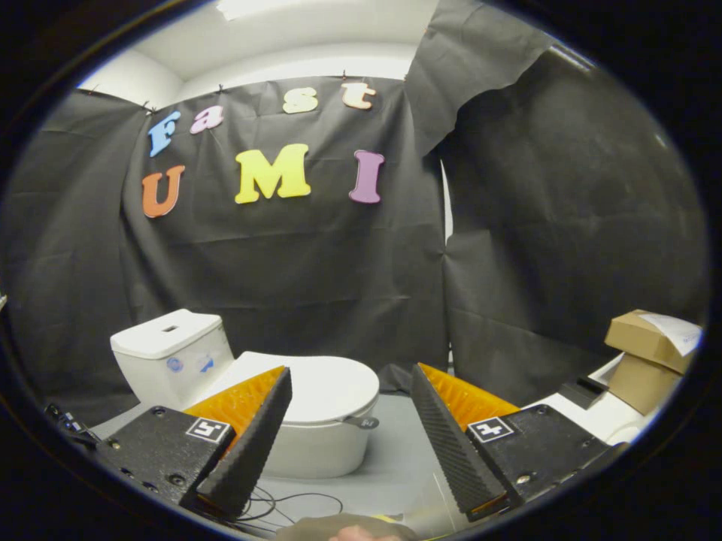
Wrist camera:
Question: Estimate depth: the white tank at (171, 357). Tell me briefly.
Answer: The white tank at (171, 357) is at a depth of 39.1 cm.

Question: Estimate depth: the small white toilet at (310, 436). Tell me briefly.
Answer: The small white toilet at (310, 436) is at a depth of 36.8 cm.

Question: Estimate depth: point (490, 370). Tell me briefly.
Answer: Point (490, 370) is at a depth of 67.8 cm.

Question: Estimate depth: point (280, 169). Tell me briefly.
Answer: Point (280, 169) is at a depth of 105.9 cm.

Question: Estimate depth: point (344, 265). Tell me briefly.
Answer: Point (344, 265) is at a depth of 116.5 cm.

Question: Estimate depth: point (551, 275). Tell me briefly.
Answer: Point (551, 275) is at a depth of 47.0 cm.

